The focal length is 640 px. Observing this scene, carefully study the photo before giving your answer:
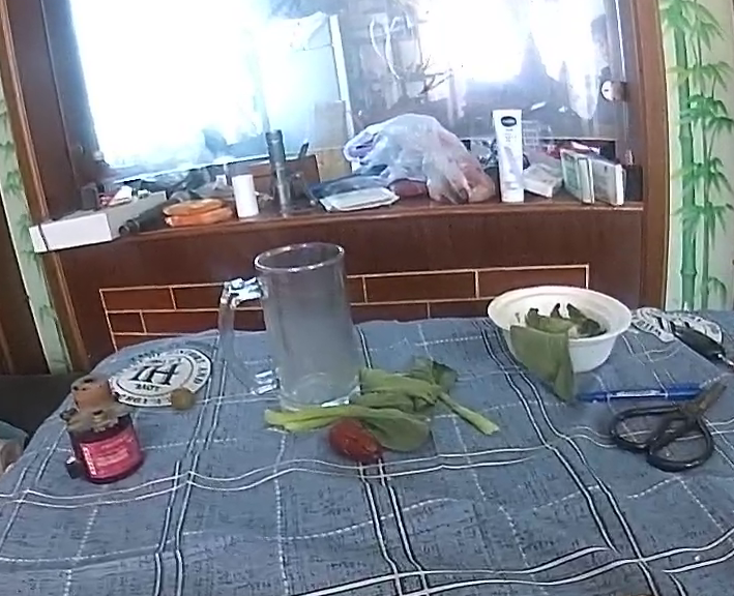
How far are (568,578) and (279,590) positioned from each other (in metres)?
0.183

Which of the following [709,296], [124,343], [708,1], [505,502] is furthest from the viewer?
[124,343]

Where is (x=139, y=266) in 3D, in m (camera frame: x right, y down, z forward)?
(-0.449, -0.076, 1.228)

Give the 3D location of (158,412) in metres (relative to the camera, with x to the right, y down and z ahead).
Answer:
(-0.210, 0.111, 0.616)

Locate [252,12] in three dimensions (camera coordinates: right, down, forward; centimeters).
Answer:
(-21.8, -61.1, 123.9)

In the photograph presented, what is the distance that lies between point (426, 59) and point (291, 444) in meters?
0.903

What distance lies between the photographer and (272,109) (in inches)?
51.34

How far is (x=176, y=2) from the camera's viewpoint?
127.6cm

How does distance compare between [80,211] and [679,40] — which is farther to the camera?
[80,211]

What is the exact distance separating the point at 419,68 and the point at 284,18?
0.963ft

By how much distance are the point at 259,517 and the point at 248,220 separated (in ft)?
2.573

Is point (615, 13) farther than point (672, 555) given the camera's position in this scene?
Yes

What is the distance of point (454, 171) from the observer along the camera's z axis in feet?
3.562

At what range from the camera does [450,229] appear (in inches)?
42.43

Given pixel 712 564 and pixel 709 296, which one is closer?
pixel 712 564

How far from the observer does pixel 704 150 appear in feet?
3.647

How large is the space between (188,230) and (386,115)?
0.443 meters

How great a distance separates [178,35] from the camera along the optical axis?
130.5 cm

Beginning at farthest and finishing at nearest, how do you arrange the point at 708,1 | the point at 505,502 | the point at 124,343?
1. the point at 124,343
2. the point at 708,1
3. the point at 505,502

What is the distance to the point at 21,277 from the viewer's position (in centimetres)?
147.5

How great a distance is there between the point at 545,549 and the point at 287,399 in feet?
0.959

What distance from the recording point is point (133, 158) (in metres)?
1.418

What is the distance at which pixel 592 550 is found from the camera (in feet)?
1.169
